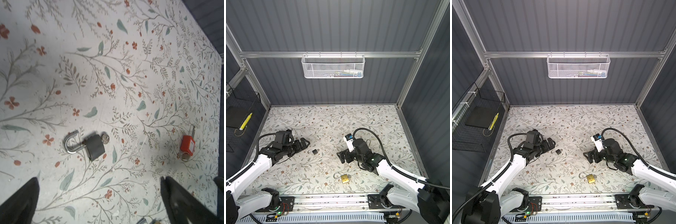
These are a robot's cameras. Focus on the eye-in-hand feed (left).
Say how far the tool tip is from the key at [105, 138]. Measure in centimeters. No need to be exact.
Around 13 centimeters, I'd say.
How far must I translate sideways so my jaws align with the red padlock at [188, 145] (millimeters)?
Probably 262 millimeters right.
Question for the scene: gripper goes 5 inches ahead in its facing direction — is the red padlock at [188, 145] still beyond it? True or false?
True.
